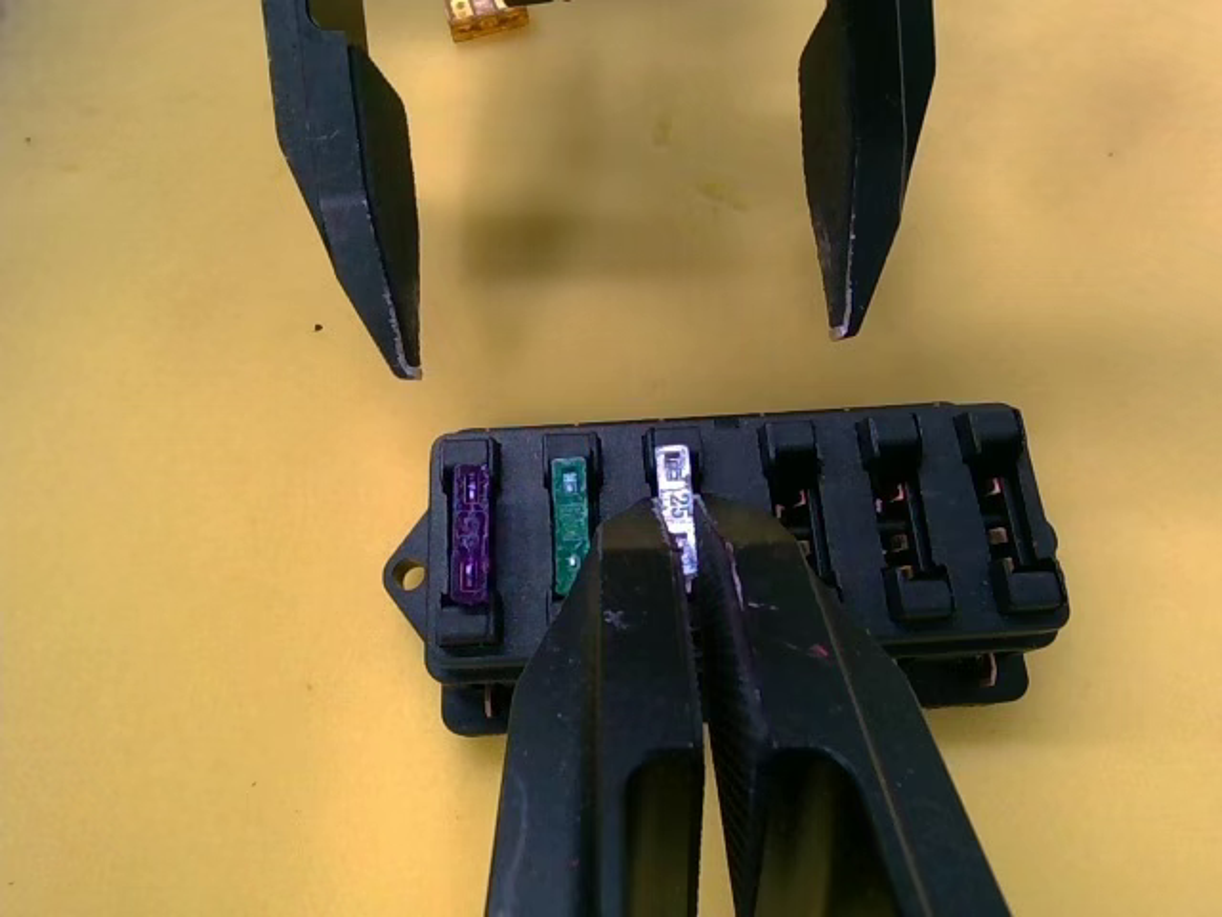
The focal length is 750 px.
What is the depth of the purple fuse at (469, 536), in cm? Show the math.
Real span ≈ 2.1 cm
Edges: (469, 606), (471, 465)
Span in the image = √((471 − 469)² + (606 − 465)²) = 141 px
Distance from the camera = focal length × real span / span in the image = 750 × 2.1 / 141 = 11.2 cm
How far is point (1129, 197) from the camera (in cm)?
16.2
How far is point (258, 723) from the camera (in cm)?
12.7
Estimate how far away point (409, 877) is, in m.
0.120
